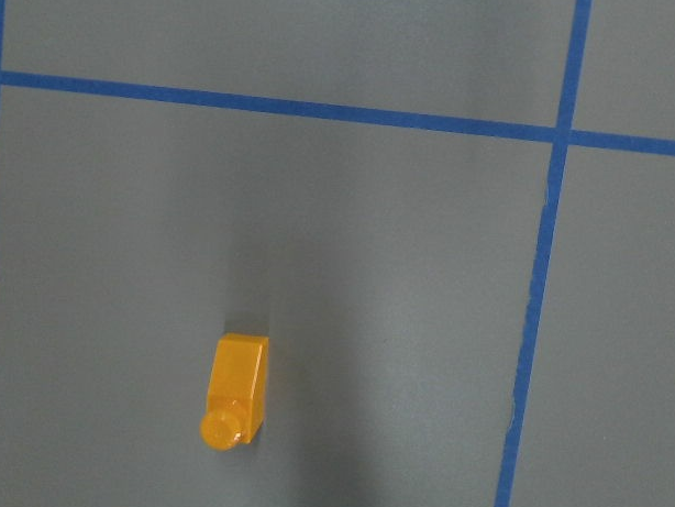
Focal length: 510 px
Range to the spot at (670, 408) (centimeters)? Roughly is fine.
35cm or so.

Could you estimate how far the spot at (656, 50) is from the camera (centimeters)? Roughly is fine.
It's 32cm away.

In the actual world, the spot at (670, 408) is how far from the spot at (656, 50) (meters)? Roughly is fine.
It comes to 0.24m.

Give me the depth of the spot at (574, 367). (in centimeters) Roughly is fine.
Estimated at 35cm.

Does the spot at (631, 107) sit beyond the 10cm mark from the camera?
yep

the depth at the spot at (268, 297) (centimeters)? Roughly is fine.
I'd estimate 36cm.

